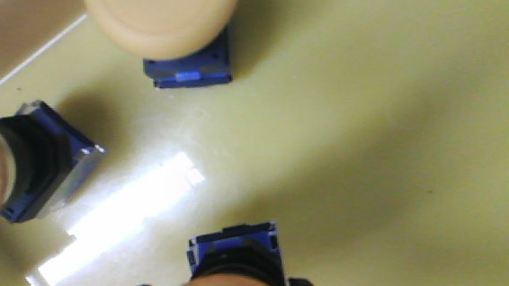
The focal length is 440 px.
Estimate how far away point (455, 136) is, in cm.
17.4
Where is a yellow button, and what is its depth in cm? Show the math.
Position in the image: (158, 24)
Endpoints: (100, 25), (225, 25)
Apparent size = 225 - 100 = 125 px
Physical size: about 3.1 cm
Depth = focal length * physical size / apparent size = 440 * 3.1 / 125 = 10.9 cm
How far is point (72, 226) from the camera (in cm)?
19.1
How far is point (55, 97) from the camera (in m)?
0.186
